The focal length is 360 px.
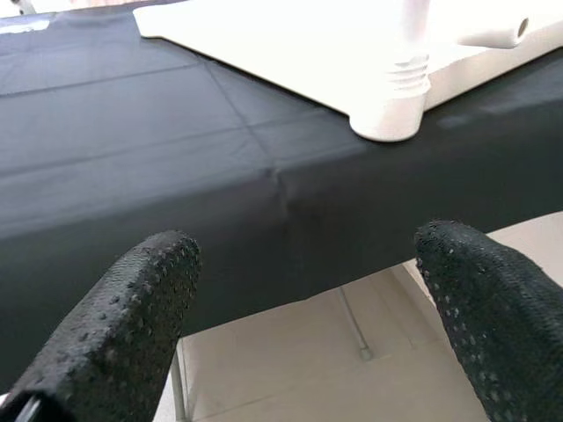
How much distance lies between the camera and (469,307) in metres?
0.078

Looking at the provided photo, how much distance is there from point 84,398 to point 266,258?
190mm

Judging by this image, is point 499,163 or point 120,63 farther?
point 120,63

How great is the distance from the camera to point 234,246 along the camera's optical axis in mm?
232

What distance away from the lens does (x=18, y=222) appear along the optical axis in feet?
0.676

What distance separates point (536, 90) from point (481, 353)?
31.1 centimetres

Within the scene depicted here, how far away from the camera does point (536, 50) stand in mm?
334

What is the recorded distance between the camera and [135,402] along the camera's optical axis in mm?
64

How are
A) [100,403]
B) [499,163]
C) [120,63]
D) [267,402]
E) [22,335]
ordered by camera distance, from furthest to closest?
[267,402], [120,63], [499,163], [22,335], [100,403]

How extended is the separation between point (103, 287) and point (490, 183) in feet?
0.950

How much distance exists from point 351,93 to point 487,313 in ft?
0.712

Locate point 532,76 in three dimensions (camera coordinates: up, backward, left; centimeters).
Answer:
(12.2, -32.0, -22.3)

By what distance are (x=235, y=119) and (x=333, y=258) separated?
0.140 meters

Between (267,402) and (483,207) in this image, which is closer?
(483,207)

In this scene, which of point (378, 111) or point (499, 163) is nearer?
point (378, 111)

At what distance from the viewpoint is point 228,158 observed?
0.818 feet

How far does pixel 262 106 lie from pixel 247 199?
0.387 ft

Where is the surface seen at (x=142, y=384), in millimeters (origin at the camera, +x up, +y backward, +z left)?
(-32, -66, 26)

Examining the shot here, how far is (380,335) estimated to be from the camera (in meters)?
0.865

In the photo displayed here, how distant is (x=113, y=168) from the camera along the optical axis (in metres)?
0.247

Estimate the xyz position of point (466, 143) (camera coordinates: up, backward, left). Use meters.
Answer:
(0.051, -0.263, -0.134)

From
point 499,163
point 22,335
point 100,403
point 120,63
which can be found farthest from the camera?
point 120,63

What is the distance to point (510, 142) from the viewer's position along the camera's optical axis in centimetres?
27.3
